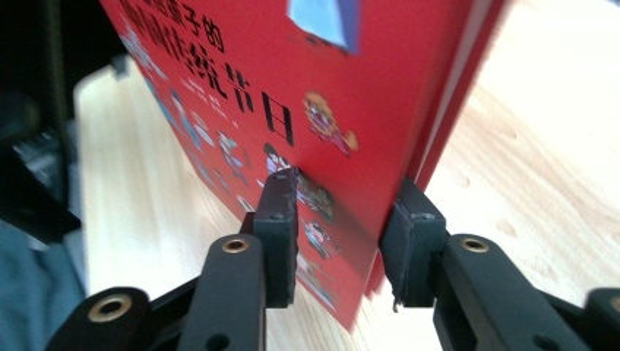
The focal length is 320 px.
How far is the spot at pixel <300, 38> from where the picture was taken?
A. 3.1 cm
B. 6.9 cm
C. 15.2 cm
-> B.
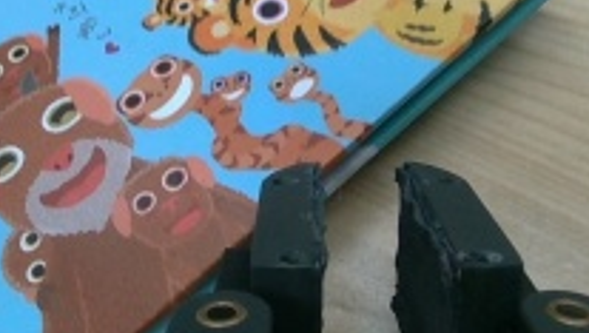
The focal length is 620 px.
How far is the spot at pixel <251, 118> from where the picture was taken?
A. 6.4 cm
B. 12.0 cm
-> B.
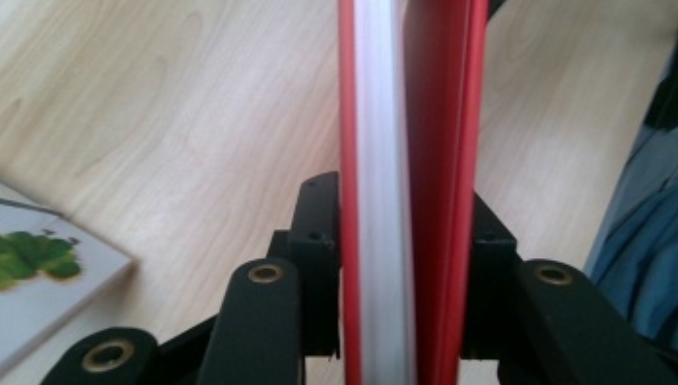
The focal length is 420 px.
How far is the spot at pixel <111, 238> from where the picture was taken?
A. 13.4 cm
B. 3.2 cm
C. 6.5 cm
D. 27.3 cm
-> D.
